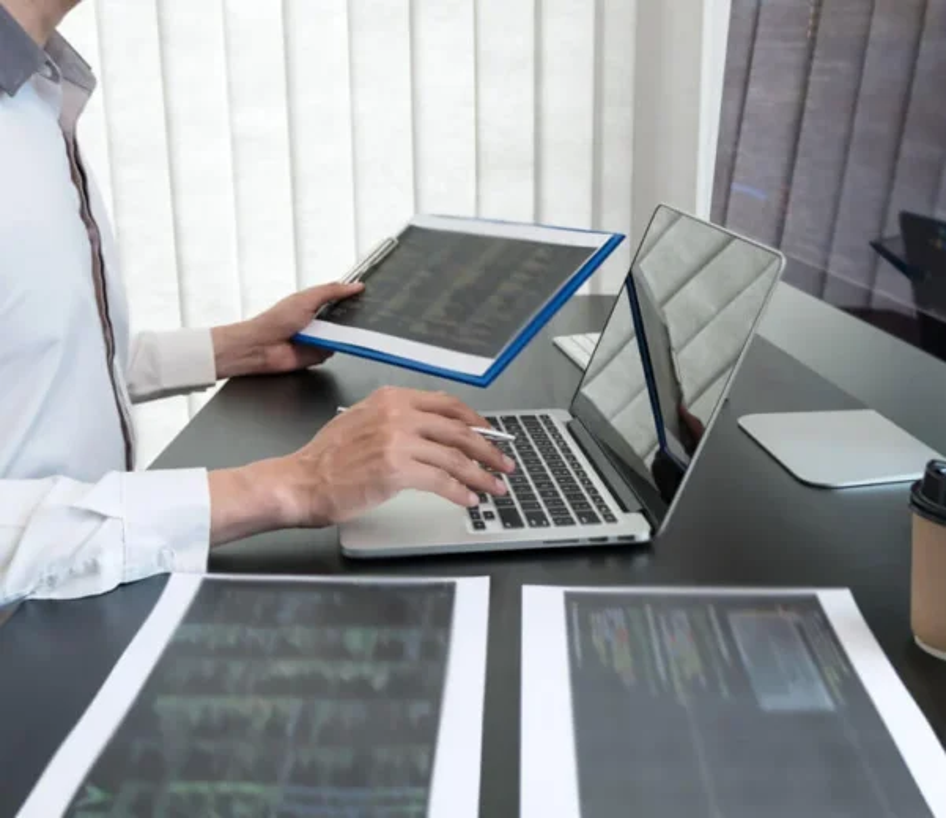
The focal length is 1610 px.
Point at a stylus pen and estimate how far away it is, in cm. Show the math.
Location: (474, 428)
Endpoints: (339, 408), (515, 438)
Apparent span = sqrt((515 - 339)**2 + (438 - 408)**2) = 179 px
Physical span ~ 13.8 cm
Depth = focal length * physical span / apparent span = 1610 * 13.8 / 179 = 124.1 cm
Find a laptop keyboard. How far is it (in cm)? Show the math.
Location: (540, 482)
Endpoints: (487, 417), (576, 524)
Apparent span = sqrt((576 - 487)**2 + (524 - 417)**2) = 139 px
Physical span ~ 10.4 cm
Depth = focal length * physical span / apparent span = 1610 * 10.4 / 139 = 120.5 cm
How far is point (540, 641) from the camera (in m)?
1.004
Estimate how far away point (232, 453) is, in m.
1.316
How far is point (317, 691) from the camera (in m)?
0.958
